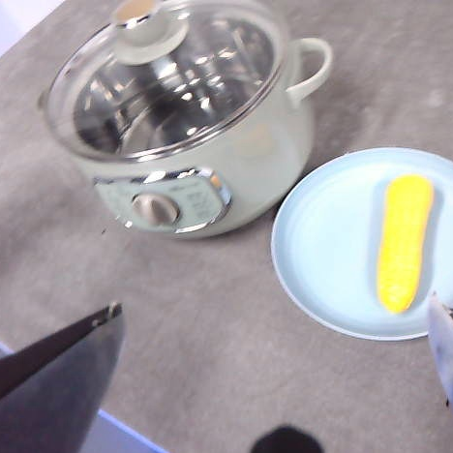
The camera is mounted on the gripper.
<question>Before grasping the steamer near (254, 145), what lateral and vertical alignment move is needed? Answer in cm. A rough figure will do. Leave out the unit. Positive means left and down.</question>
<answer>+2, -1</answer>
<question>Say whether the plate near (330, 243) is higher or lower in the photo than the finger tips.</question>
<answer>higher</answer>
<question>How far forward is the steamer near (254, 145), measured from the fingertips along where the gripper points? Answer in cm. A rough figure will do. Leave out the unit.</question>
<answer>26</answer>
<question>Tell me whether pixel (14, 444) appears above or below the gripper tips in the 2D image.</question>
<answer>below</answer>
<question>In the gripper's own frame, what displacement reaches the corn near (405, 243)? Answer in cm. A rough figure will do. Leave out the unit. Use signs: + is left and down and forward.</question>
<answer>-11, +7, +22</answer>
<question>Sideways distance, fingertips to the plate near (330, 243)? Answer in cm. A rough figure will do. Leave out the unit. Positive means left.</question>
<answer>-5</answer>
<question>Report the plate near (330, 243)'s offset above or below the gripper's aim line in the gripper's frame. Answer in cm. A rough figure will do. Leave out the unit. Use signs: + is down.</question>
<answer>+9</answer>
